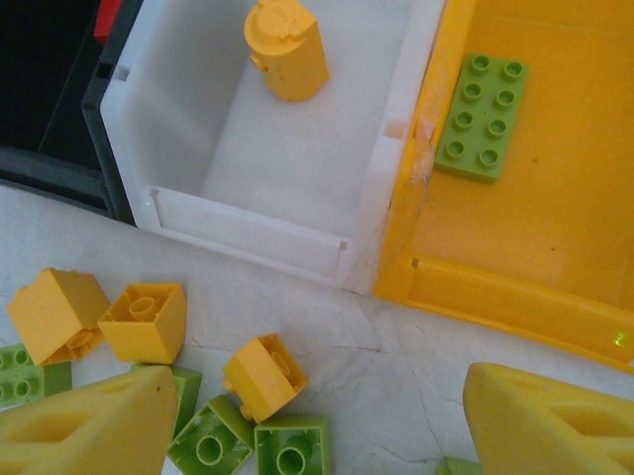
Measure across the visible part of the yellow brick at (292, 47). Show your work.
True size ≈ 3.6 cm
Edges: (250, 57), (321, 41)
Apparent size = sqrt((321 - 250)^2 + (57 - 41)^2) = 73 px
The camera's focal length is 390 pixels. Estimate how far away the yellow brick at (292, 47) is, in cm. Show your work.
Distance from the camera = focal length * true size / apparent size = 390 * 3.6 / 73 = 19.2 cm
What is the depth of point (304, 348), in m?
0.202
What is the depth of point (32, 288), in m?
0.202
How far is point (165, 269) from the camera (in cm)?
22.4
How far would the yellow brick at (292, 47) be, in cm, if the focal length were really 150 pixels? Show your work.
Distance from the camera = focal length * true size / apparent size = 150 * 3.6 / 73 = 7.4 cm
